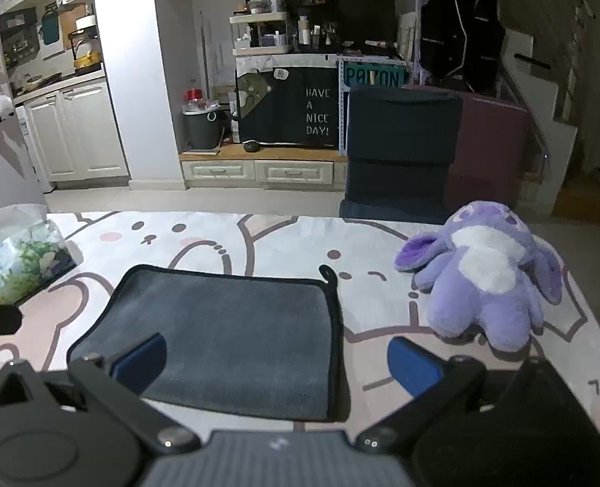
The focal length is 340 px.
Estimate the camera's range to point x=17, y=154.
89.5 cm

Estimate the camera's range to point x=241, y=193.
217.3 cm

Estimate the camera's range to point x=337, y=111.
191.3 cm

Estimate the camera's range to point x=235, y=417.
30.0 cm

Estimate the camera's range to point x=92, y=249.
51.6 cm

